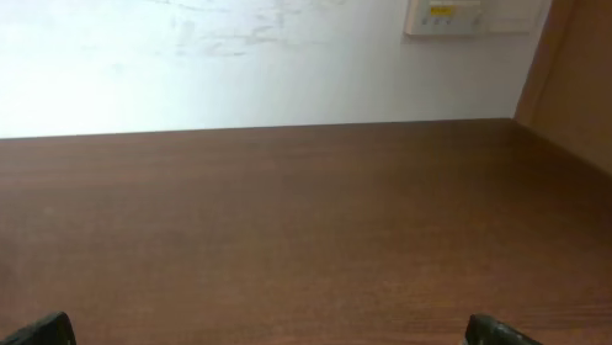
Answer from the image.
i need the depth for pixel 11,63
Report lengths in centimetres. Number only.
50.5
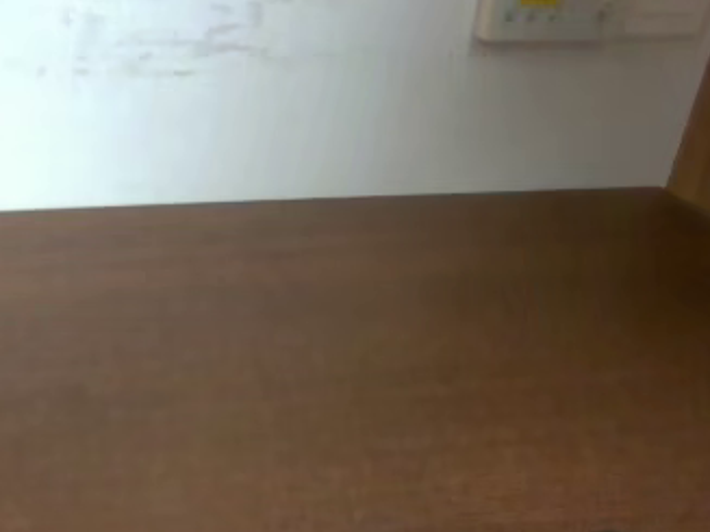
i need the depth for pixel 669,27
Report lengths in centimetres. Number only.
70.9
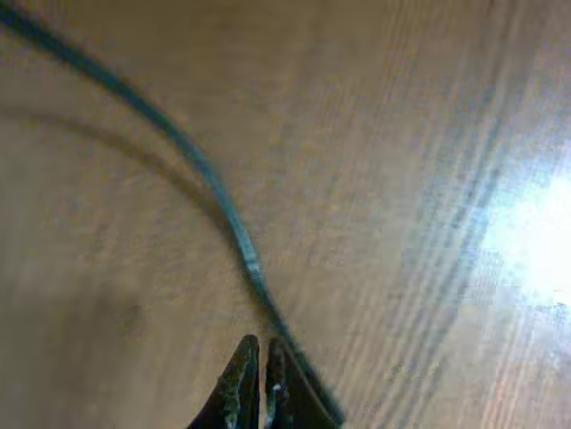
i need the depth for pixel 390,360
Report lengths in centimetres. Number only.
16.5
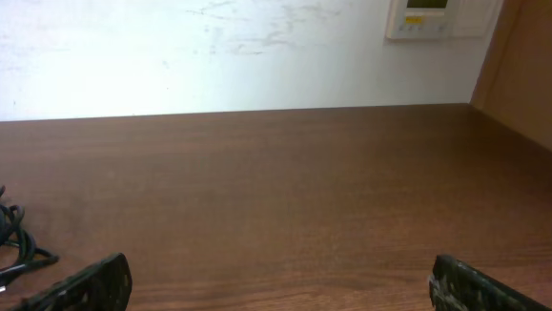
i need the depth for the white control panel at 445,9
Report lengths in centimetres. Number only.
59.2
